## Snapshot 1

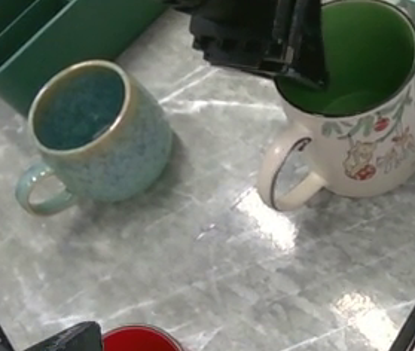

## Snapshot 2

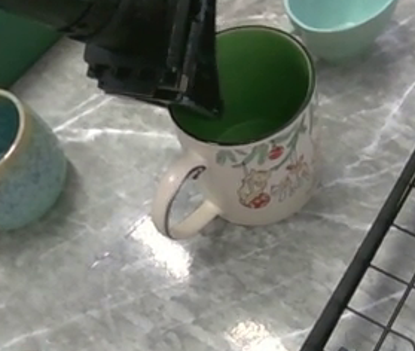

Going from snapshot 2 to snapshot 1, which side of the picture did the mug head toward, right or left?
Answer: right
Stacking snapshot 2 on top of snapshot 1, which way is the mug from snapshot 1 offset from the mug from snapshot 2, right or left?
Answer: right
